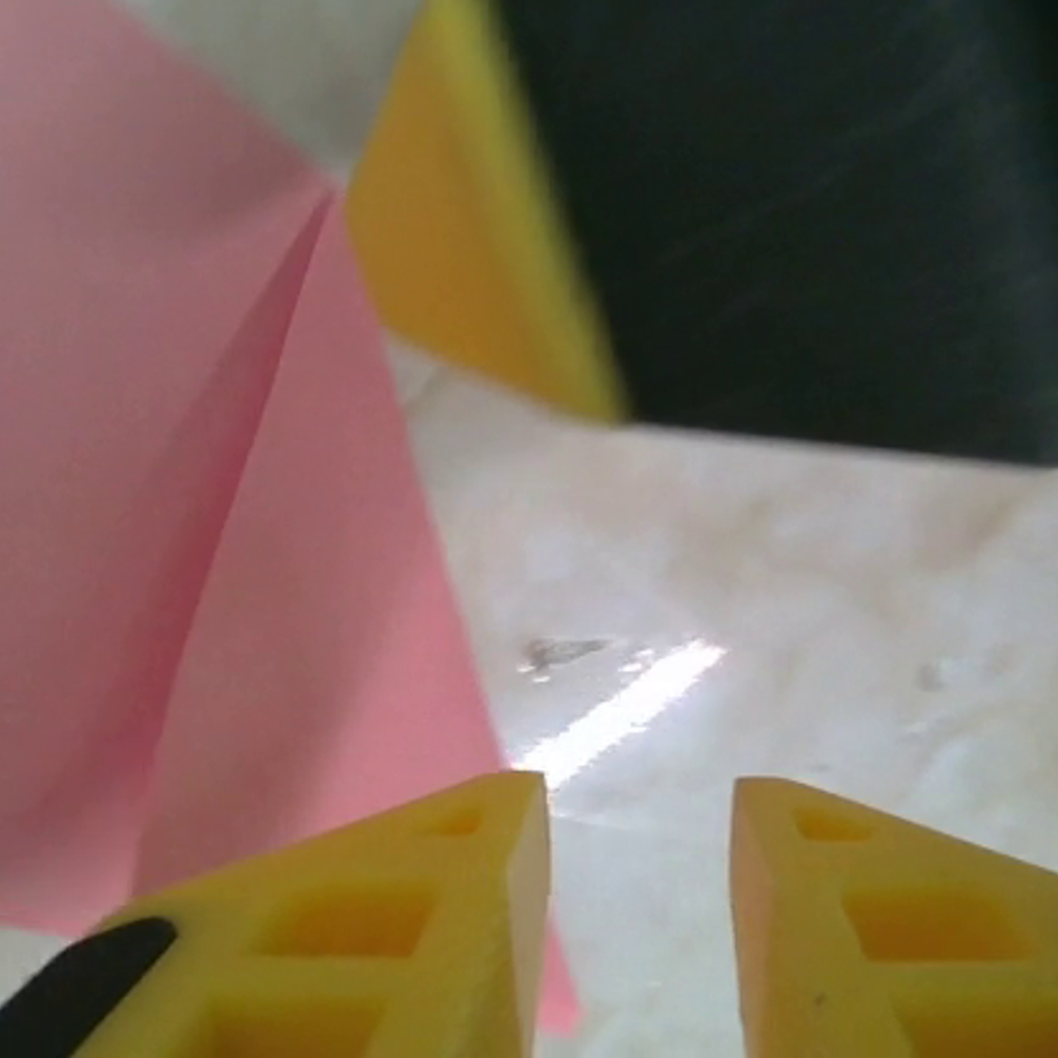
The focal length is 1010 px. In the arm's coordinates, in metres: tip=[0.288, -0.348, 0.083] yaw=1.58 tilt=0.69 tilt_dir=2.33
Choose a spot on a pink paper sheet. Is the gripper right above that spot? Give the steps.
Pink paper sheet: pixel (151, 639)
Spot straight below the gripper: (423, 685)
Error right in the picture ≈ -0.036 m
Error up in the picture ≈ 0.010 m
Picture right, in the arm's axes = (cos(yaw), sin(yaw)) = (cos(1.58), sin(1.58)) = (-0.009, 1.000)
Picture up, in the arm's axes = (-sin(yaw), cos(yaw)) = (-1.000, -0.009)
Move = error right × picture right + error up × picture up = -0.036 × (-0.009, 1.000) + 0.010 × (-1.000, -0.009) = (-0.010, -0.036) m
Goal = tip + move = (0.288, -0.348) + (-0.010, -0.036) = (0.278, -0.384) m
Length of the move = √((-0.010)² + (-0.036)²) = 0.037 m
Lined up (within 0.02 m)? 0.037 ≥ 0.02, so no
